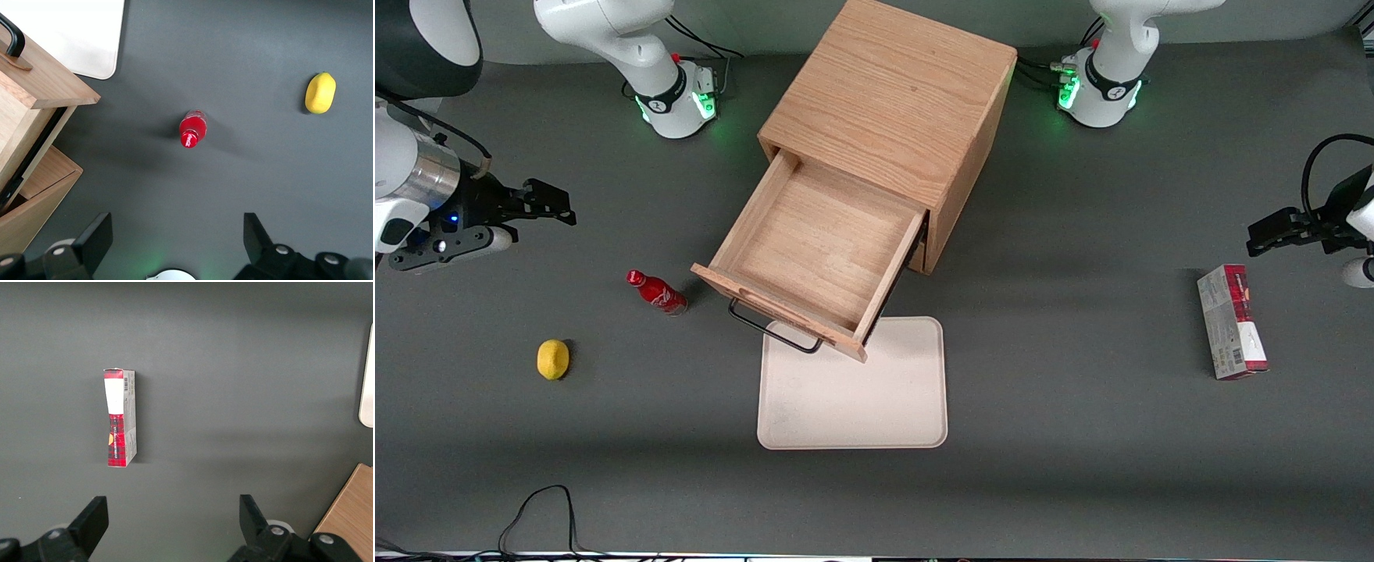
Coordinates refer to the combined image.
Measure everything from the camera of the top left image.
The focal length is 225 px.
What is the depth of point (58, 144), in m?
0.595
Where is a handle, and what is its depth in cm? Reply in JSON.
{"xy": [14, 37], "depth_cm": 26.7}
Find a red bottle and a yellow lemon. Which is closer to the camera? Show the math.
Red bottle: at (192, 129), depth ≈ 38.2 cm
Yellow lemon: at (321, 93), depth ≈ 45.2 cm
Comparison: 38.2 < 45.2
Answer: red bottle
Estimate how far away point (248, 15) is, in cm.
47.2
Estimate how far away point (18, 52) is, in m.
0.279
